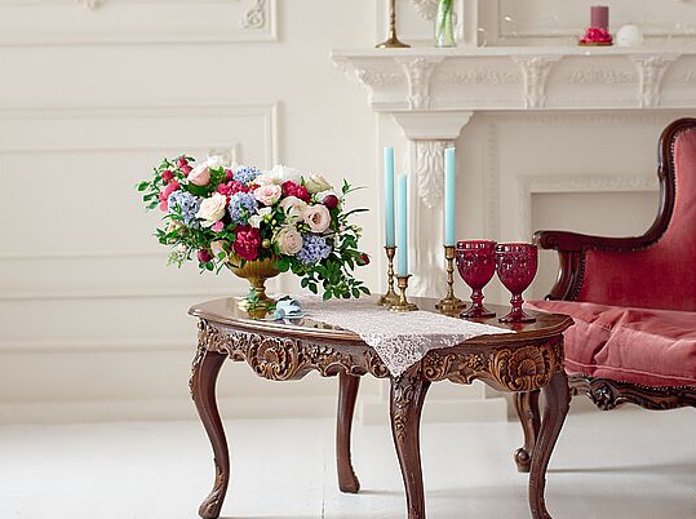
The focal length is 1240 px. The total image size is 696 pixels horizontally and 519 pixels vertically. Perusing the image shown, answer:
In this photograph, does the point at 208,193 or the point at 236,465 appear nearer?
the point at 208,193

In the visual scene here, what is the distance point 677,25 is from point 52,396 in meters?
2.59

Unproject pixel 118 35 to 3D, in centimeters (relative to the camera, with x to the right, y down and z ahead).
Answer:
(-80, -79, 441)

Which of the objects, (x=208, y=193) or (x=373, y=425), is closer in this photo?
(x=208, y=193)

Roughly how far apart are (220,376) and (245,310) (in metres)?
1.70

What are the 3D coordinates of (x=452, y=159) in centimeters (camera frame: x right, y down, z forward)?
(23, -22, 271)

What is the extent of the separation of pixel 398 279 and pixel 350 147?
1.66 metres

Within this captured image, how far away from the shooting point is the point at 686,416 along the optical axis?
13.9 ft

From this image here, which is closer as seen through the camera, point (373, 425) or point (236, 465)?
point (236, 465)

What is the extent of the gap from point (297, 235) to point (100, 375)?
6.48 ft

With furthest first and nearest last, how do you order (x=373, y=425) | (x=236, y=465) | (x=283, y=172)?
(x=373, y=425), (x=236, y=465), (x=283, y=172)

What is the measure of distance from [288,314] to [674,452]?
4.94 feet

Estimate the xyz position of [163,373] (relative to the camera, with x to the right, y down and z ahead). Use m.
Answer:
(-0.66, 0.41, 4.47)

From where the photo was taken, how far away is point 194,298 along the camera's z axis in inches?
177

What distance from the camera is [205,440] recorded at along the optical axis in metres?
3.99

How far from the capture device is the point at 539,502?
8.93ft

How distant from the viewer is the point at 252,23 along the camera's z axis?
4413 mm

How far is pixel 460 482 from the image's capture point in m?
3.32

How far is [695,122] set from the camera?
150 inches

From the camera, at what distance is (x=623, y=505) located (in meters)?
3.04

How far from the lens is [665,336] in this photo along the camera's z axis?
9.75ft

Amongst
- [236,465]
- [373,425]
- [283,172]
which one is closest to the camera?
[283,172]

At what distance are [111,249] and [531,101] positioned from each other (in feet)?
5.15
